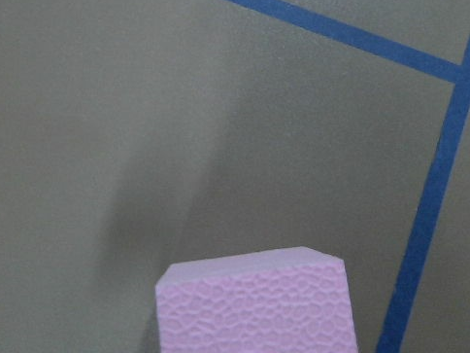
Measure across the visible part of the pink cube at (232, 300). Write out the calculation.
Actual size ≈ 6.2 cm
Edge pixels: (155, 300), (350, 300)
Size in the image = 350 − 155 = 195 px
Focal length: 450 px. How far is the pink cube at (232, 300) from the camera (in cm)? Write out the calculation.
Distance = focal length × actual size / size in the image = 450 × 6.2 / 195 = 14.3 cm
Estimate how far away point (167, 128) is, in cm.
21.5
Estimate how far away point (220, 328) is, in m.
0.14
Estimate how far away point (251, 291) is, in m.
0.14
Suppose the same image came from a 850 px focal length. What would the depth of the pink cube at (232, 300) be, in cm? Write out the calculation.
Distance = focal length × actual size / size in the image = 850 × 6.2 / 195 = 27.0 cm
